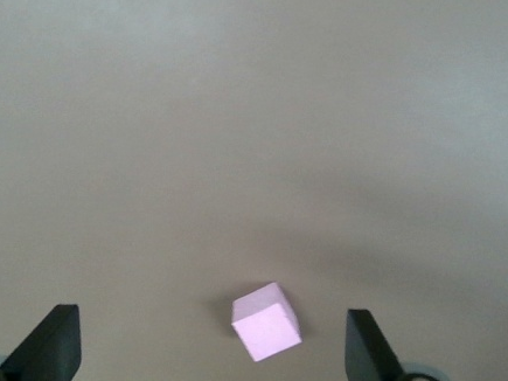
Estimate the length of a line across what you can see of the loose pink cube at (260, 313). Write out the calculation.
Actual size: about 8.2 cm
Edges: (250, 292), (280, 352)
Size in the image = sqrt((280 - 250)^2 + (352 - 292)^2) = 67 px
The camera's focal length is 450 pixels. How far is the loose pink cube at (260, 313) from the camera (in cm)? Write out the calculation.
Depth = focal length * actual size / size in the image = 450 * 8.2 / 67 = 55.1 cm
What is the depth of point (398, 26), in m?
0.542
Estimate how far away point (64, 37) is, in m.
0.552
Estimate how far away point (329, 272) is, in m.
0.598
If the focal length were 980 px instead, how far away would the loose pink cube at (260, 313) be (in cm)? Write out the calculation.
Depth = focal length * actual size / size in the image = 980 * 8.2 / 67 = 119.9 cm
